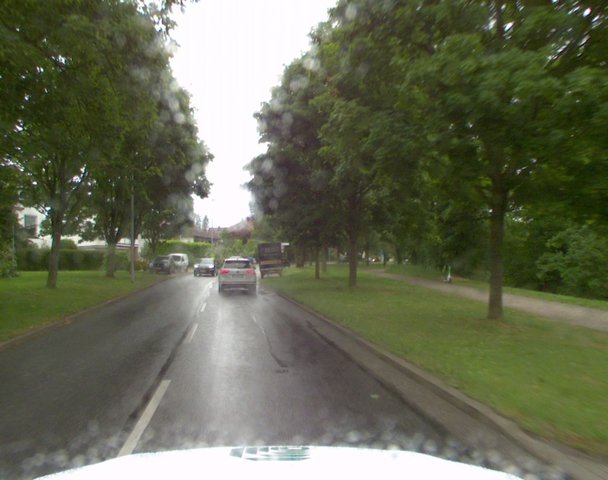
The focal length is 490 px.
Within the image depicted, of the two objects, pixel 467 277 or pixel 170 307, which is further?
pixel 467 277

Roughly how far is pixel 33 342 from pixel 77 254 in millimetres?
38294

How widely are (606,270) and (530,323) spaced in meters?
15.7

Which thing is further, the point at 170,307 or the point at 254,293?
the point at 254,293

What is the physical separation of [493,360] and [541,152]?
490 centimetres

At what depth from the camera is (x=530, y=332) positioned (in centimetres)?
939

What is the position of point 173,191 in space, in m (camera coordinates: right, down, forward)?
(-8.88, -3.16, 32.39)

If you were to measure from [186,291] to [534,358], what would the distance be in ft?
63.9

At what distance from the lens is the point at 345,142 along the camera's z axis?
11.2m

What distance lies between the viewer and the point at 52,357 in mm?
7706

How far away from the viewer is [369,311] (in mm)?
13037

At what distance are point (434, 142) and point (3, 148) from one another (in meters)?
8.20

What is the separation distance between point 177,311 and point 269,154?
9117 millimetres

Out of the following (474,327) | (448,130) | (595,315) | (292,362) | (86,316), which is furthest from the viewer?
(595,315)

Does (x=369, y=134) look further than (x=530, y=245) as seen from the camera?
No

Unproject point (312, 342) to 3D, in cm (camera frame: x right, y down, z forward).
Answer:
(11, 189, 906)

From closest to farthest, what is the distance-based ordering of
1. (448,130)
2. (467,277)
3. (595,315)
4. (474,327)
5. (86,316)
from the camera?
(448,130)
(474,327)
(86,316)
(595,315)
(467,277)

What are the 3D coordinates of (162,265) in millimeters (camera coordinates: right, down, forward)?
(-12099, 2121, 40400)

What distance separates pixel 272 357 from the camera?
778 centimetres

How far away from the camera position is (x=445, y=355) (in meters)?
7.06

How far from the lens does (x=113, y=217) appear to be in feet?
99.8

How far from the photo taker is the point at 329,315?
1250 centimetres

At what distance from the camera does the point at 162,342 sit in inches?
360
